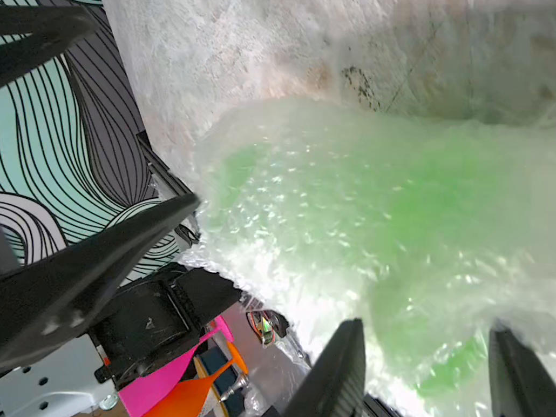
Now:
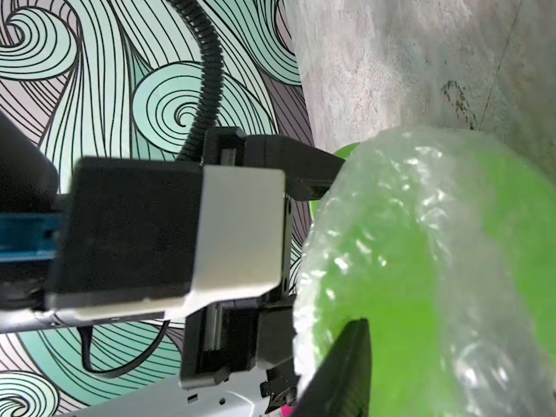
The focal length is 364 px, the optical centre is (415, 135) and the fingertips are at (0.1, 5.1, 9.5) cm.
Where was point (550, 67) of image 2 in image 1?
[460, 84]
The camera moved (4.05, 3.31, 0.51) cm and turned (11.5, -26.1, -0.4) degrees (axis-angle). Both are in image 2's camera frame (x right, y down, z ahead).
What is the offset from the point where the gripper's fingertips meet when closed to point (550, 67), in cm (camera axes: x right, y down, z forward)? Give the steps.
In image 1: (460, 84)
Lens distortion: small
Corrected for the turn = (460, 84) rotated by (-11.5, 26.1, 0.4) degrees = (652, 157)
Shift in x = 652 - 550 = 102 px
Pixels from centre = 652 - 415 = 237 px
Depth = (focal length * move right - pixels from centre * move ahead) / shift = (364 * 4.05 - 237 * 0.51) / 102 = (1474.2 - 120.87) / 102 = 1353.33 / 102 = 13.3 cm
Right of the camera: about 4.9 cm
Down from the camera: about -2.3 cm
From the fingertips = (right, down, depth) - fingertips = (4.9, -2.3, 13.3) - (0.1, 5.1, 9.5) = (4.8, -7.4, 3.8) cm
If I closed now, would that point be between the fingertips? no
